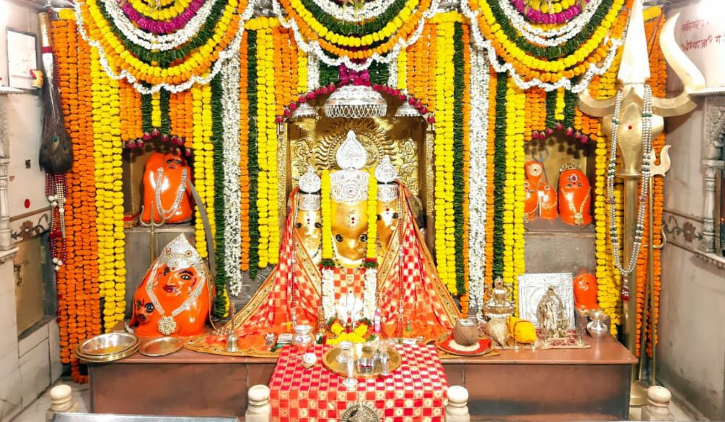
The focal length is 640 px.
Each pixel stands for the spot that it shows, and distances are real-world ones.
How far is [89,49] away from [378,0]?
256cm

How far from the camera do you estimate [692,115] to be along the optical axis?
5.31 meters

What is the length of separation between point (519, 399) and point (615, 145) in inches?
91.7

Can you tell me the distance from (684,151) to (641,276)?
1158 millimetres

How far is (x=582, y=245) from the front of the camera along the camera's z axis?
593 centimetres

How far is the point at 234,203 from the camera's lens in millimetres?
5809

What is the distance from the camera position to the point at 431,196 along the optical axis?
5.97 metres

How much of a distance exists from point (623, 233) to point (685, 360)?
1.19 meters

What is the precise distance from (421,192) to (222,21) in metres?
2.48

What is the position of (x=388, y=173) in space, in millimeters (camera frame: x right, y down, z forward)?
(246, -350, 5910)

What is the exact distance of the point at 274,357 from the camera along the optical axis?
5.18 m

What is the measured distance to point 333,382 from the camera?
4.66 metres

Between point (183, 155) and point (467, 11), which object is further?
point (183, 155)

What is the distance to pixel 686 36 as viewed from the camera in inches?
211

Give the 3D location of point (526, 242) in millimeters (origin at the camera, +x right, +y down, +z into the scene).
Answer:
(1535, 291, 5949)

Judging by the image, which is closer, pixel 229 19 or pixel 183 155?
pixel 229 19

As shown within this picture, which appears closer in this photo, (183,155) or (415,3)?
(415,3)

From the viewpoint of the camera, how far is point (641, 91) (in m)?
5.32

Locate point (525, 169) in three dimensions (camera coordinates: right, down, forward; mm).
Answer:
(1609, -414, 6262)

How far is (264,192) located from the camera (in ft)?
19.0

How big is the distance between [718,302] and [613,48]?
2.24 metres
